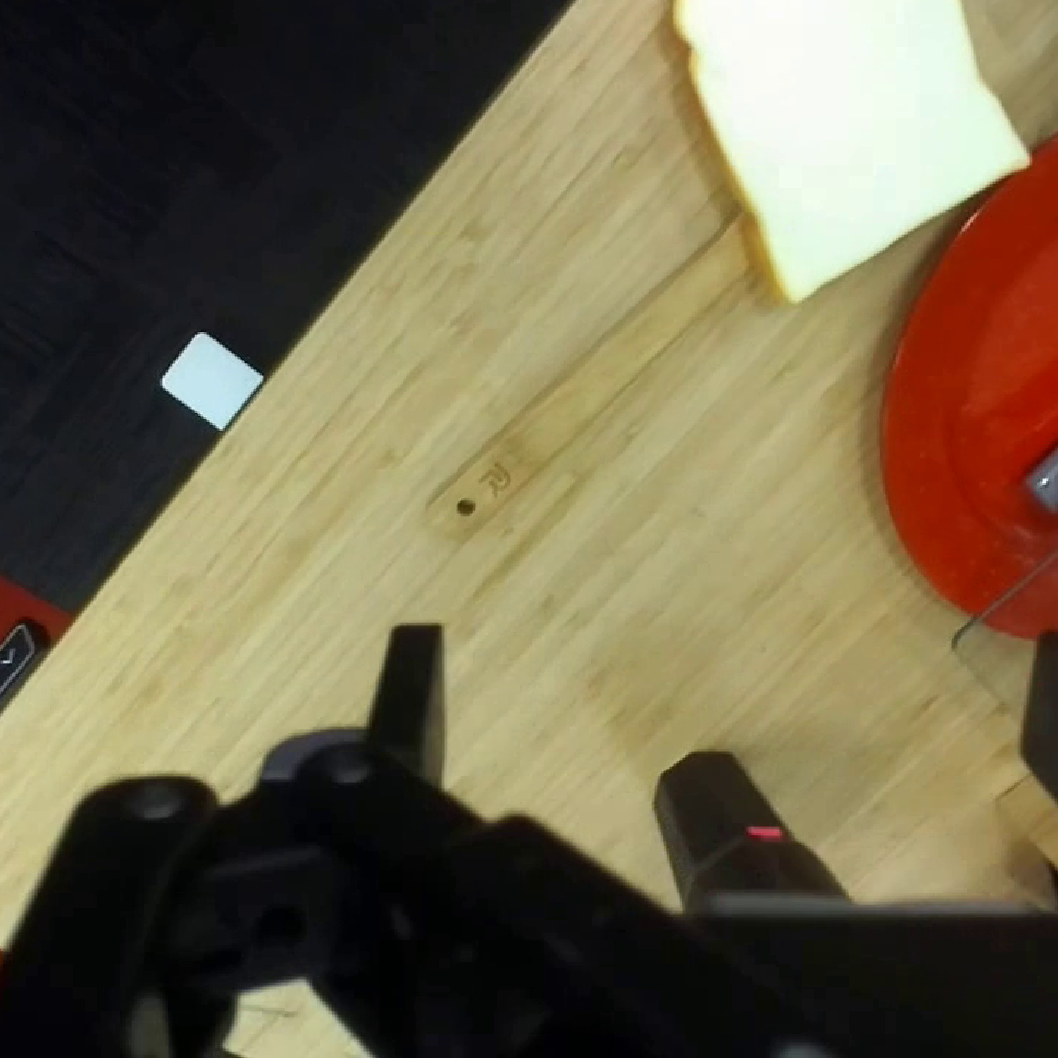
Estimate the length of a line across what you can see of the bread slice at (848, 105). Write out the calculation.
Actual span ≈ 10.2 cm
Edges: (724, 155), (974, 55)
Apparent span = √((974 − 724)² + (155 − 55)²) = 269 px
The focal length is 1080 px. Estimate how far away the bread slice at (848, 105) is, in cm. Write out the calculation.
Depth = focal length × actual span / apparent span = 1080 × 10.2 / 269 = 41.0 cm
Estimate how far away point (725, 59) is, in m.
0.41
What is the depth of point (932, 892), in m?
0.63
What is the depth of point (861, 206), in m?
0.43
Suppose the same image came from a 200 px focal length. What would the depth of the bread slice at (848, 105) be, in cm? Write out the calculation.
Depth = focal length × actual span / apparent span = 200 × 10.2 / 269 = 7.6 cm
